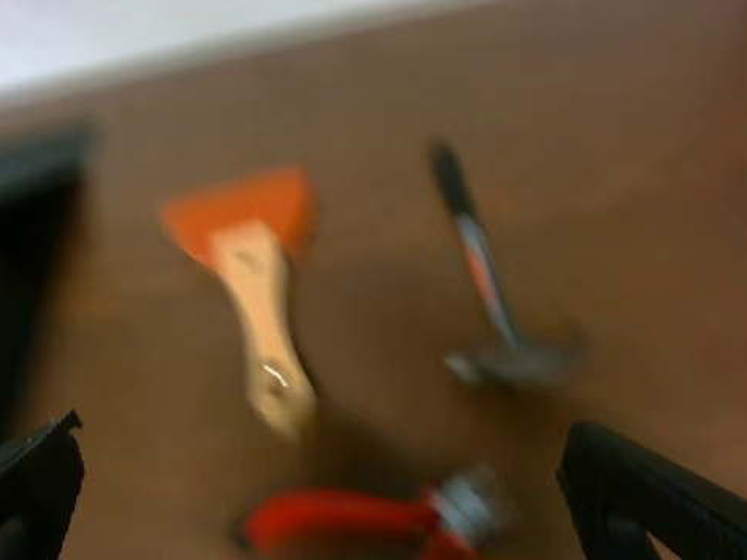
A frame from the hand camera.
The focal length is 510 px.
On which side should I place a label so it stays clear of the wooden handle, left or right? Format: JSON

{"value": "right"}

Sorting the image centre and the wooden handle by x descending, which comes first, the centre or the object? Format: JSON

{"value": "the centre"}

